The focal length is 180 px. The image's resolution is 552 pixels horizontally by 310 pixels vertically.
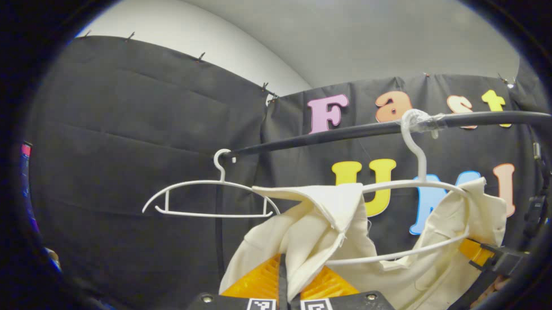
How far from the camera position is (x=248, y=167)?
120.7cm

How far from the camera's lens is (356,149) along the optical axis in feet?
2.892

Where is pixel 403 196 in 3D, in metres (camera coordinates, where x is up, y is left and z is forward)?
(-0.201, -0.552, 0.623)

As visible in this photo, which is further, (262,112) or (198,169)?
(262,112)

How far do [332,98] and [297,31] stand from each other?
3.911 feet

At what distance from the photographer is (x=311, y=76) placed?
2.291 m

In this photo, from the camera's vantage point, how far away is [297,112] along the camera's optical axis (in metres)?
1.205

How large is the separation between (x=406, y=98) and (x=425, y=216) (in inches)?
27.56

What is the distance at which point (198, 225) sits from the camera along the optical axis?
912 mm

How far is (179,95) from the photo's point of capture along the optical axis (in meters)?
0.961

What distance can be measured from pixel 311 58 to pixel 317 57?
3.75 inches

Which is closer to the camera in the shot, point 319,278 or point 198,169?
point 319,278

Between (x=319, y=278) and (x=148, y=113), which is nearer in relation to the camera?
(x=319, y=278)

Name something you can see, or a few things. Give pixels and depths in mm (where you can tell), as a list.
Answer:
- black rail [334, 133]: 251 mm
- empty hanger [210, 198]
- white hanger [424, 184]
- cream shirt [317, 229]

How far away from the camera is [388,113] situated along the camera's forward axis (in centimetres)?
80.5

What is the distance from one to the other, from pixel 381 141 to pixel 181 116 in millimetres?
1132

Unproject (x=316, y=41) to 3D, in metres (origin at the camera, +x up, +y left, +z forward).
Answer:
(1.453, -0.422, 1.593)

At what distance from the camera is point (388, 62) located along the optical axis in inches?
62.93
